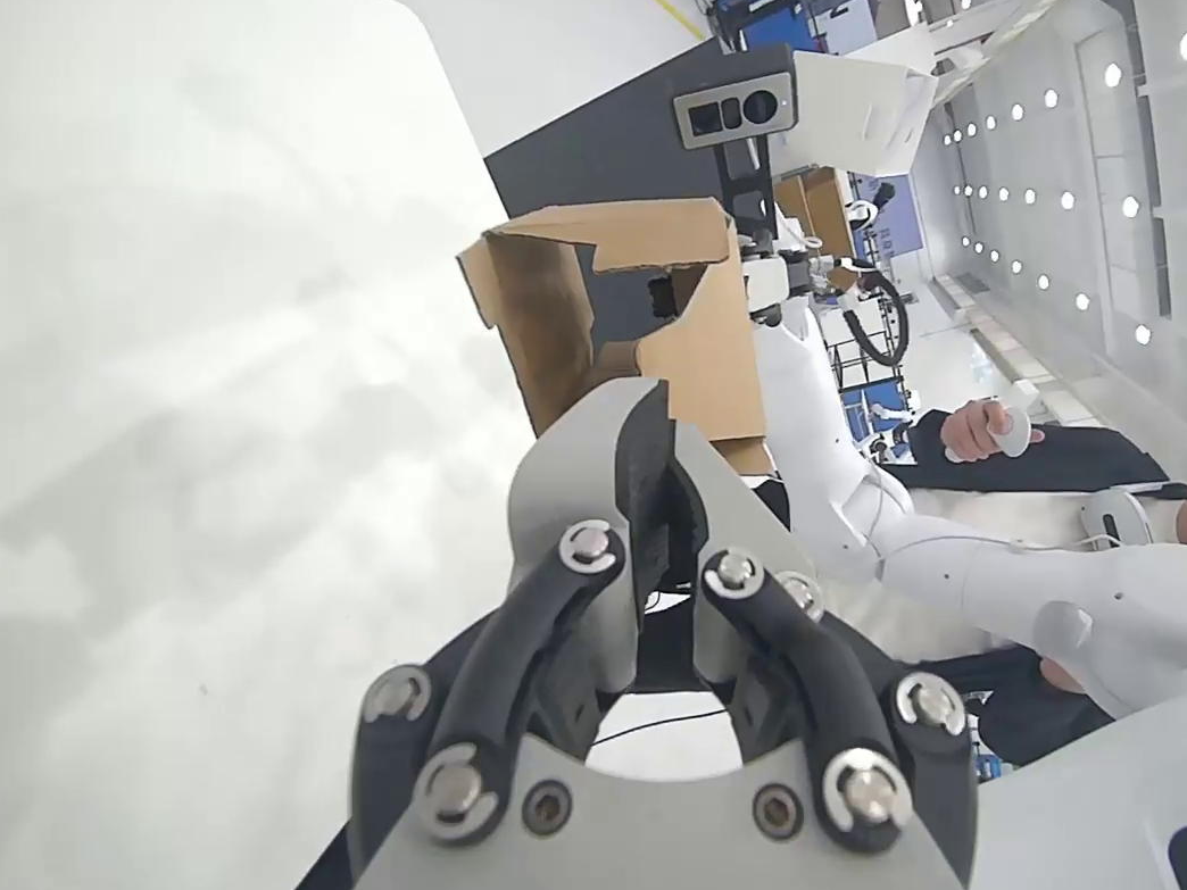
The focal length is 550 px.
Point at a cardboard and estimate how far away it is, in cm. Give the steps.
Location: (526, 283)
Edge pixels: (510, 362), (751, 327)
Apparent size = sqrt((751 - 510)^2 + (362 - 327)^2) = 244 px
True size ≈ 7.8 cm
Distance from the camera = focal length * true size / apparent size = 550 * 7.8 / 244 = 17.6 cm
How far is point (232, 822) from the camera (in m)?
0.287
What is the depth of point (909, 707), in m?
0.070
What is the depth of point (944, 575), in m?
0.482
